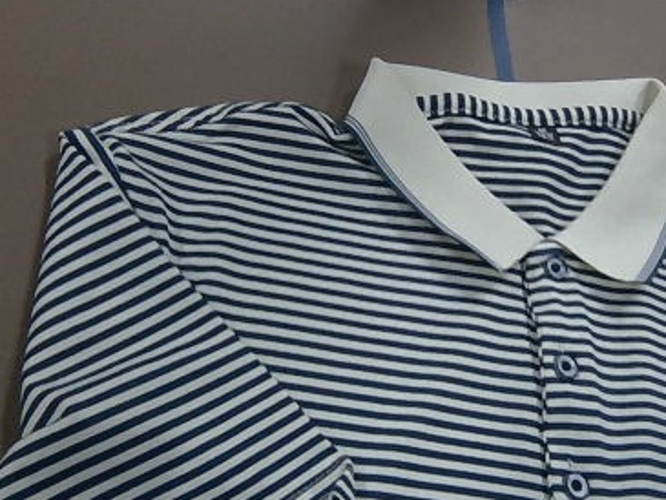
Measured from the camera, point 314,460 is 30.8 cm away.
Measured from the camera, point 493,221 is 37.5 cm away.
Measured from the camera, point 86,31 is 38.3 cm away.
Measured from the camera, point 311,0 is 42.6 cm away.
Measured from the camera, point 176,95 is 37.9 cm away.
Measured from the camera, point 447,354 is 34.5 cm away.
